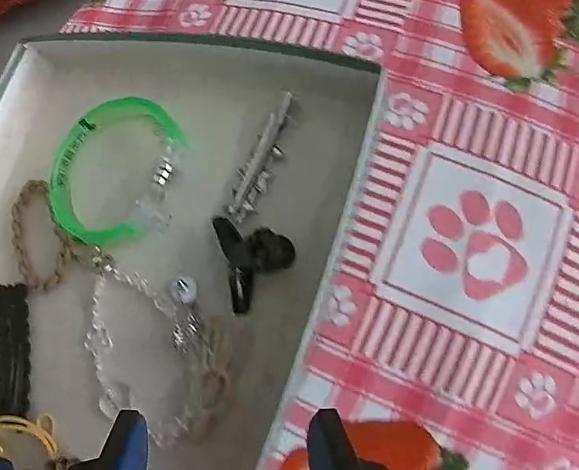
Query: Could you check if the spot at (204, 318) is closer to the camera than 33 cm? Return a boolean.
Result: true
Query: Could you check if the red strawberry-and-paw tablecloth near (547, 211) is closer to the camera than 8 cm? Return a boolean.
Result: false
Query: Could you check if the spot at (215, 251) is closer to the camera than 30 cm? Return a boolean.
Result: true
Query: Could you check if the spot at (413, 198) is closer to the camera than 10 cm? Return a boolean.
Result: false
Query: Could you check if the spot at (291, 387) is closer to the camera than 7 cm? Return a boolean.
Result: false
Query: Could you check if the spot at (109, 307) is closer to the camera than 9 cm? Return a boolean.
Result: false
